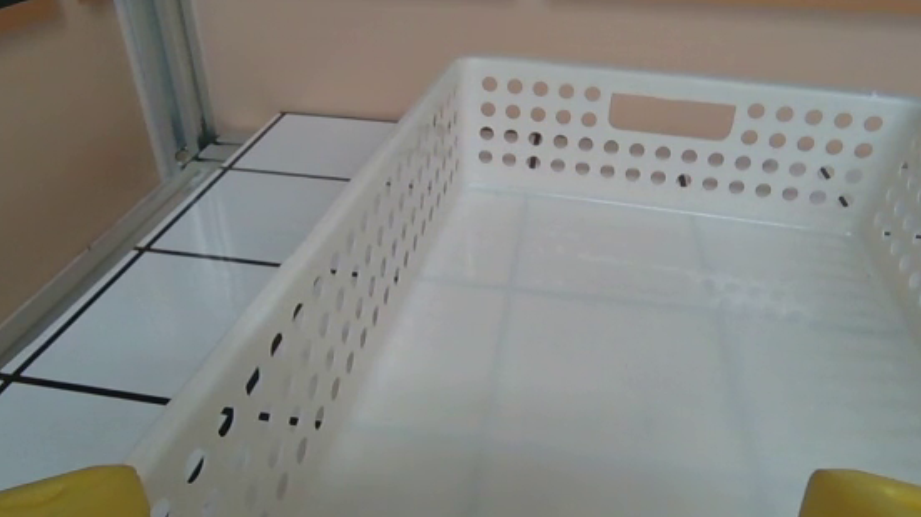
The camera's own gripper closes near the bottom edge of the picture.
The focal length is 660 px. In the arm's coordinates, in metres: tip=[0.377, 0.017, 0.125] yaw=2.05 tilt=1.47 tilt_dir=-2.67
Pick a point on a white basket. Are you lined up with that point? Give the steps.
White basket: at (643, 372)
Spot straight below the gripper: below the picture
Offset right in the picture ≈ 0.077 m
Offset up in the picture ≈ 0.151 m
Picture right, in the arm's axes = (cos(yaw), sin(yaw)) = (cos(2.05), sin(2.05)) = (-0.461, 0.887)
Picture up, in the arm's axes = (-sin(yaw), cos(yaw)) = (-0.887, -0.461)
Move = offset right · picture right + offset up · picture up = 0.077 · (-0.461, 0.887) + 0.151 · (-0.887, -0.461) = (-0.169, -0.001) m
Target = tip + move = (0.377, 0.017) + (-0.169, -0.001) = (0.208, 0.016) m
Distance to move = √((-0.169)² + (-0.001)²) = 0.169 m
Lined up (within 0.02 m)? 0.169 ≥ 0.02, so no
